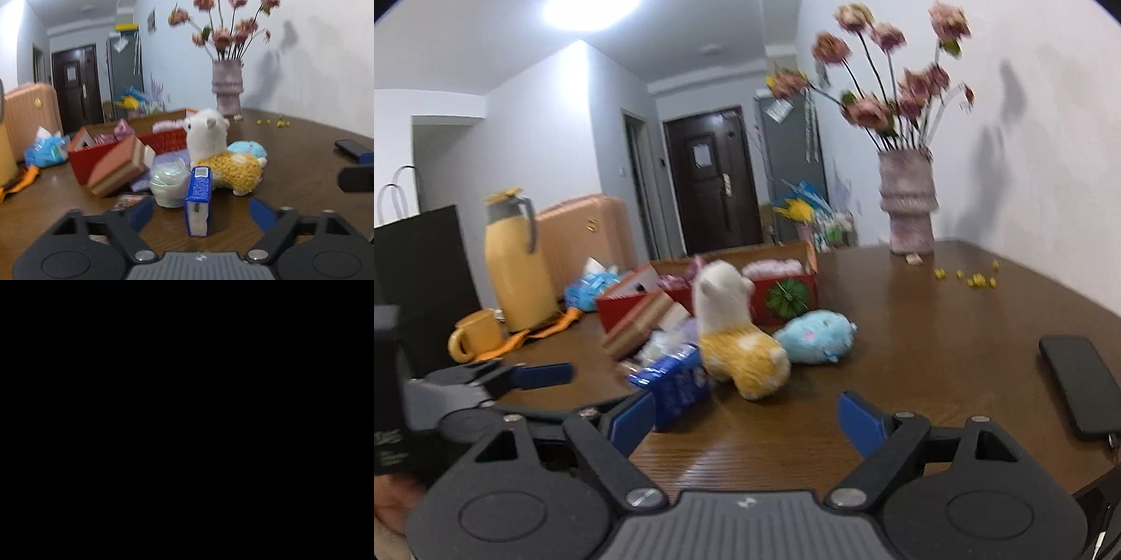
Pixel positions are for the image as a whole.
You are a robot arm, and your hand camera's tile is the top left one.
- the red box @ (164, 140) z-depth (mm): 370
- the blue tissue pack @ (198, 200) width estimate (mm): 26
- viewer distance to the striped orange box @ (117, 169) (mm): 261
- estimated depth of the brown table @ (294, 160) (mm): 373
